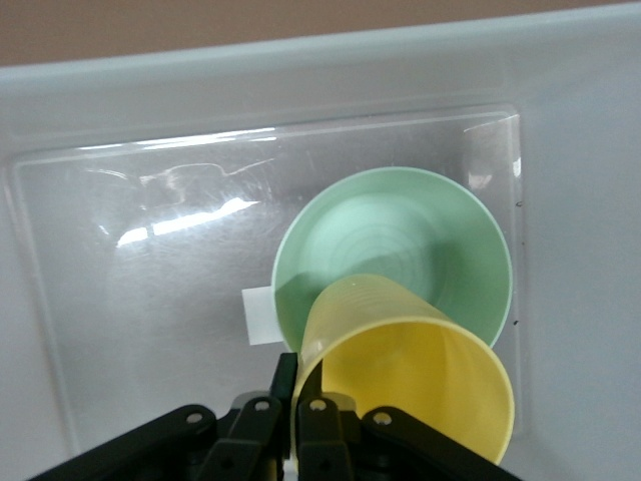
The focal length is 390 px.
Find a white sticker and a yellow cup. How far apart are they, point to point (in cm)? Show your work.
White sticker: pixel (263, 331), depth ≈ 24.0 cm
Yellow cup: pixel (388, 350), depth ≈ 22.3 cm
Difference in the image plane ≈ 7.4 cm
Depth difference = 24.0 - 22.3 = 1.7 cm
Straight-line distance = √(difference in the image plane² + depth difference²) = √(7.4² + 1.7²) = 7.6 cm
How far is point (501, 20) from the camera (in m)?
0.123
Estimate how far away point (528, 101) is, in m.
0.213
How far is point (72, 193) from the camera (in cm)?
22.0
